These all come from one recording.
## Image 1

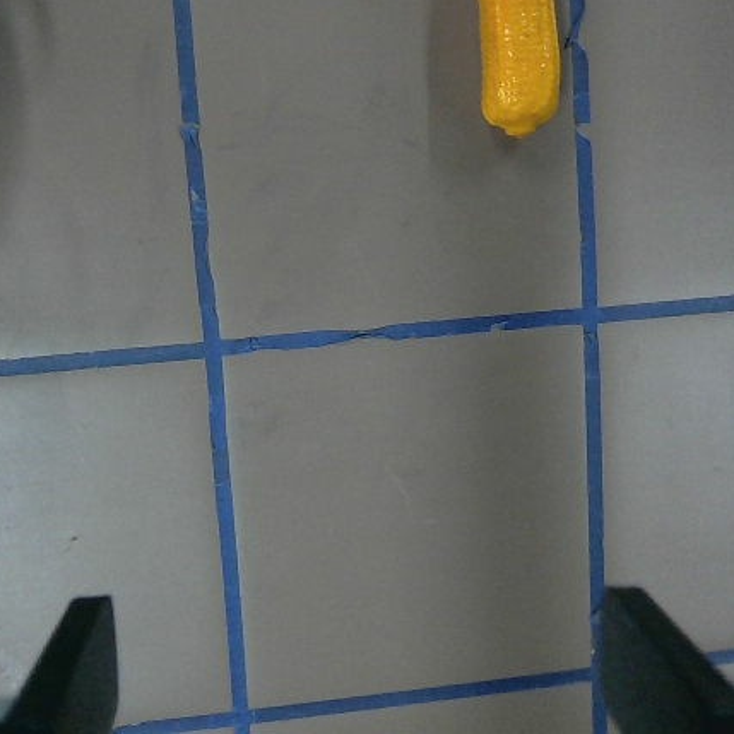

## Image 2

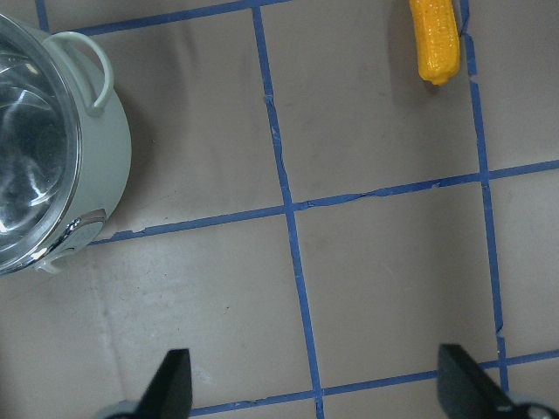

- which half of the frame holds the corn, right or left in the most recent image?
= right
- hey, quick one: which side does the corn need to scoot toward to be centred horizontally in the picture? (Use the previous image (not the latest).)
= left
